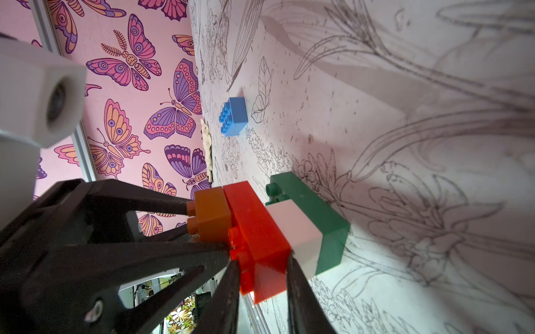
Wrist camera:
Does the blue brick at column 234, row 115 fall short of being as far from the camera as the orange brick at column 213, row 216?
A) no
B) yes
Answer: A)
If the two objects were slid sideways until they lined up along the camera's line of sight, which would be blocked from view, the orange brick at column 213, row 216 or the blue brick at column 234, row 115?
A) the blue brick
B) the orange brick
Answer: A)
